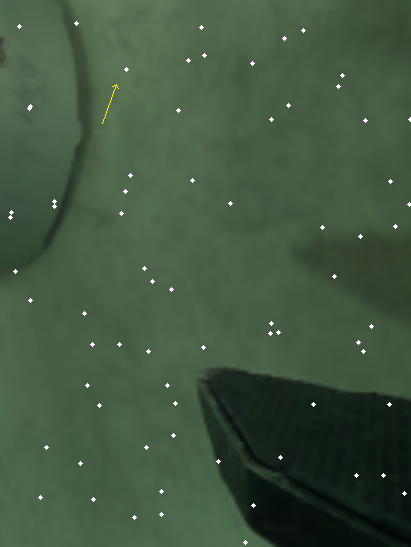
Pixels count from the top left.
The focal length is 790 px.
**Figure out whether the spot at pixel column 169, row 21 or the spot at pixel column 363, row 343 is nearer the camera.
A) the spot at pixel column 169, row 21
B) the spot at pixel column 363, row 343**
B)

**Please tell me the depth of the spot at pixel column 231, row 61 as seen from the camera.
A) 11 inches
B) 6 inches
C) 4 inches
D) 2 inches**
B)

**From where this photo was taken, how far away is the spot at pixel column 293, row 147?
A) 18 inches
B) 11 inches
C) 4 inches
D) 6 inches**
D)

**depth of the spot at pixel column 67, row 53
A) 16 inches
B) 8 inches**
B)

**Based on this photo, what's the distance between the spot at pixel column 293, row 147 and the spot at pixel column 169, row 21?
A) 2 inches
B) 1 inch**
A)

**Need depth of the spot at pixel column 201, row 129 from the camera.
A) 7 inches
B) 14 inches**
A)

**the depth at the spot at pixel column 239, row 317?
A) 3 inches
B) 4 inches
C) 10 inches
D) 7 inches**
D)

